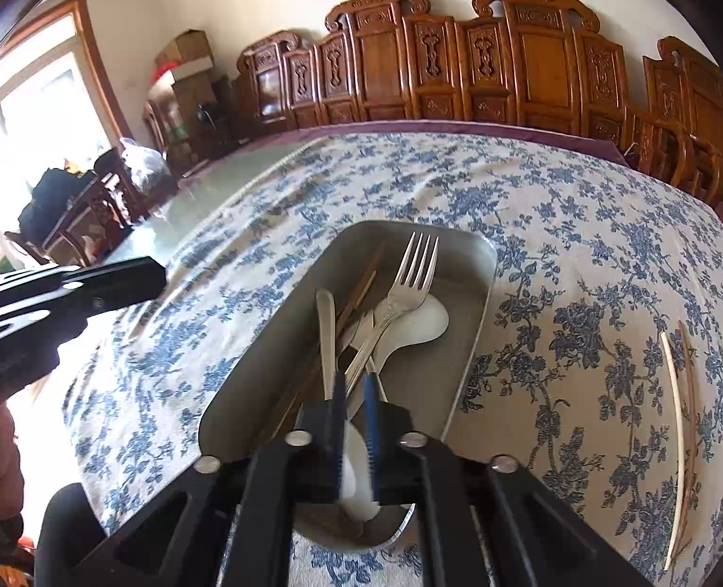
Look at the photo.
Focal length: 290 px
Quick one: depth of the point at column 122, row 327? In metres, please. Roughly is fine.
Approximately 0.31 metres.
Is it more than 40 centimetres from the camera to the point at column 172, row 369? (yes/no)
No
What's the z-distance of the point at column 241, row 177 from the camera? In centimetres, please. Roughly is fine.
Around 61 centimetres.
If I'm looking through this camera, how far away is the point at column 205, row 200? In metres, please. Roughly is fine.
0.57 metres, roughly.
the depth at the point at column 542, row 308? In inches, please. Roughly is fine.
8 inches or so.
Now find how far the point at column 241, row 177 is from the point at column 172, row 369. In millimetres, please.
Around 520 millimetres.
